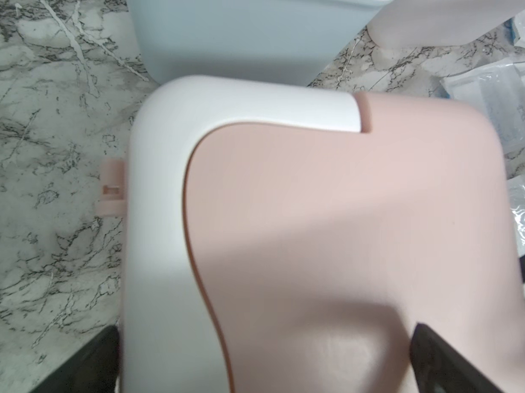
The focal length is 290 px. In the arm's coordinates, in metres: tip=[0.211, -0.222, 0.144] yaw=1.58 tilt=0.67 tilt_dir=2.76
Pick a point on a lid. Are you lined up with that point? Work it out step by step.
Lid: pixel (351, 226)
Going straight down, the gripper lands at: (259, 338)
Error right in the image ≈ 0.025 m
Error up in the image ≈ 0.035 m
Image right, in the arm's axes = (cos(yaw), sin(yaw)) = (cos(1.58), sin(1.58)) = (-0.009, 1.000)
Image up, in the arm's axes = (-sin(yaw), cos(yaw)) = (-1.000, -0.009)
Move = error right * image right + error up * image up = 0.025 * (-0.009, 1.000) + 0.035 * (-1.000, -0.009) = (-0.035, 0.025) m
Target = tip + move = (0.211, -0.222) + (-0.035, 0.025) = (0.176, -0.197) m
Length of the move = sqrt((-0.035)^2 + 0.025^2) = 0.043 m
Lined up (within 0.02 m)? 0.043 >= 0.02, so no
